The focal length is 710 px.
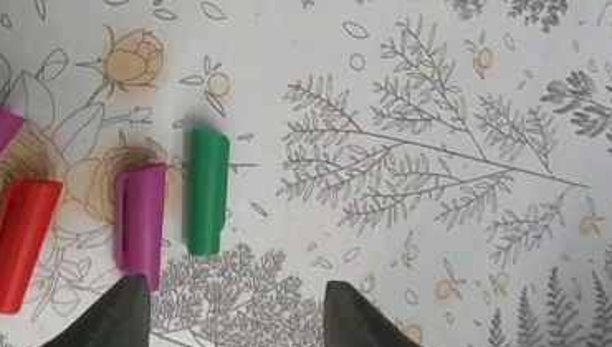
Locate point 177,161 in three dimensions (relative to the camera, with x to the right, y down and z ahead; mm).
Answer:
(-42, -4, 231)

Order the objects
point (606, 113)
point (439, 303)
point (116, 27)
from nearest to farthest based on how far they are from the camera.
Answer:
point (116, 27), point (439, 303), point (606, 113)

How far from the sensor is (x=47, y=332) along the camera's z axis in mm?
218

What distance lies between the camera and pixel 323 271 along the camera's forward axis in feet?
0.886

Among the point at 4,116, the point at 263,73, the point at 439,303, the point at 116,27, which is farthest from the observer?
the point at 439,303

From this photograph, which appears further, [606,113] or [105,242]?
[606,113]

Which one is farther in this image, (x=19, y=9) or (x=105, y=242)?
(x=105, y=242)

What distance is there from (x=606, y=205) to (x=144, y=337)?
0.916 feet

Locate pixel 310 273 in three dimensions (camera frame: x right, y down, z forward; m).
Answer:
(0.001, 0.038, 0.267)

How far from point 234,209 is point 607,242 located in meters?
0.206

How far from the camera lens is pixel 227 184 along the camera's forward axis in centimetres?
24.2

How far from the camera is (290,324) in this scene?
0.874ft

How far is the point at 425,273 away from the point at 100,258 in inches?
5.45

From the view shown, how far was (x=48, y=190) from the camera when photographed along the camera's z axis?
200mm

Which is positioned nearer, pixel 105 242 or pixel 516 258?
pixel 105 242

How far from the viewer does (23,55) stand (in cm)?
20.0

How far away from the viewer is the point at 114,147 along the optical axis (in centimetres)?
21.9

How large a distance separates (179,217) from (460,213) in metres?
0.126

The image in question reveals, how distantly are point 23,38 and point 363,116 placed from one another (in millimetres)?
123

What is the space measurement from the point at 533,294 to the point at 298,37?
0.174 metres

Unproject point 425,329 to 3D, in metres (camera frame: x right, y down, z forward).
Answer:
(0.050, 0.067, 0.304)

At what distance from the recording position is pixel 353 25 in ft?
0.843

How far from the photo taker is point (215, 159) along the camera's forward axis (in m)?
0.227
